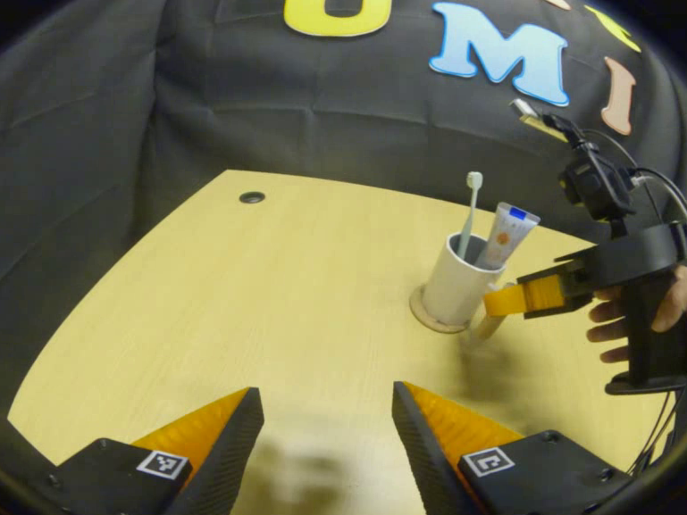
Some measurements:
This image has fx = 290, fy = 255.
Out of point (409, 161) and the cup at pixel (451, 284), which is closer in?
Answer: the cup at pixel (451, 284)
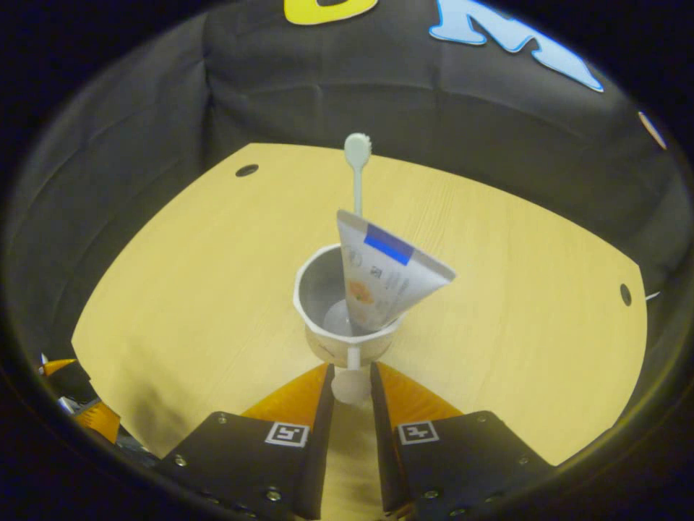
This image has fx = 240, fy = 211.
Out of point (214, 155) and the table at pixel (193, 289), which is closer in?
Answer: the table at pixel (193, 289)
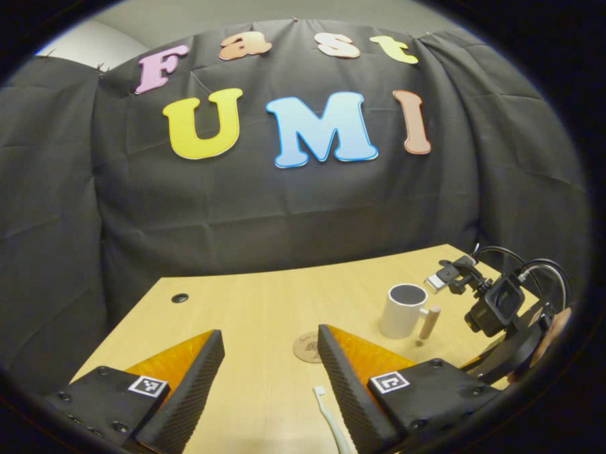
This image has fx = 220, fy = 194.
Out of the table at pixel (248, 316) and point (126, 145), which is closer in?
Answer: the table at pixel (248, 316)
